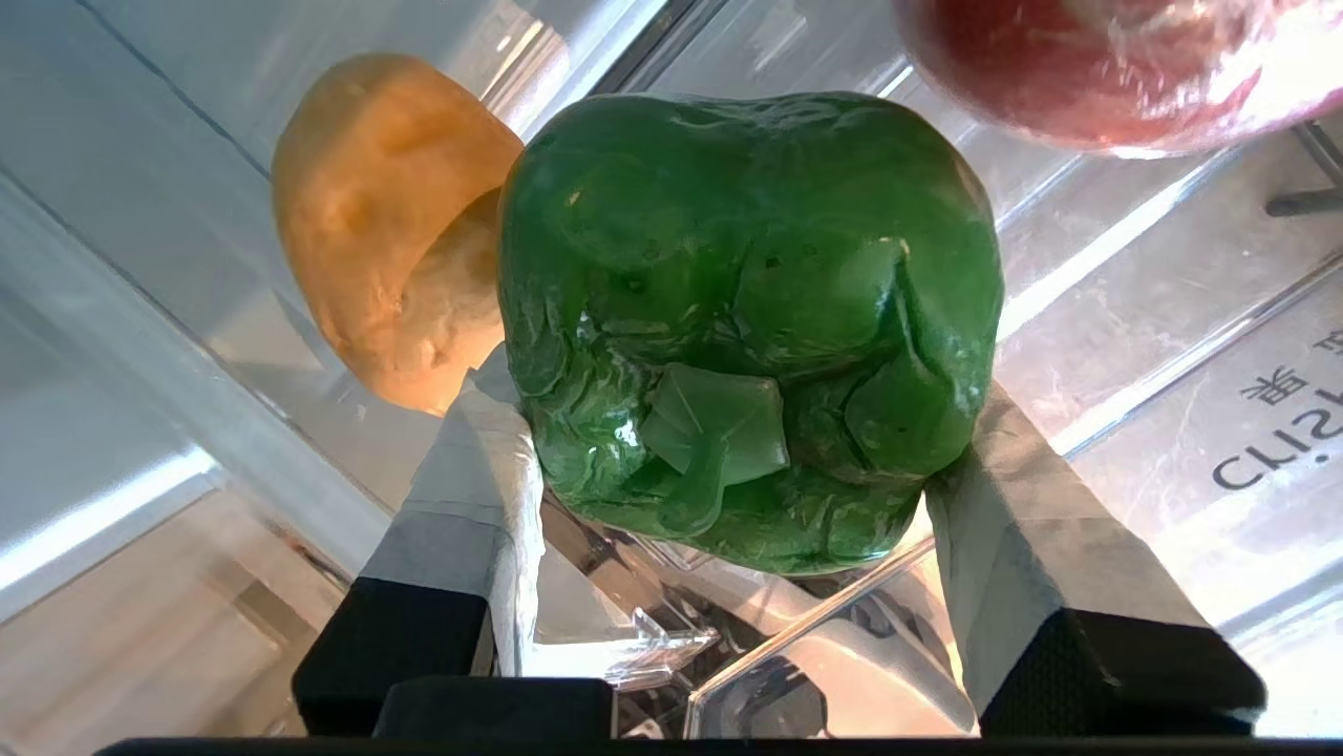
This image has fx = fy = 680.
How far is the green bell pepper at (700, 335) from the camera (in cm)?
8.9
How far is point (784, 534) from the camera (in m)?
0.098
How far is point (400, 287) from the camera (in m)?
0.143
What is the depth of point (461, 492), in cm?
8.4
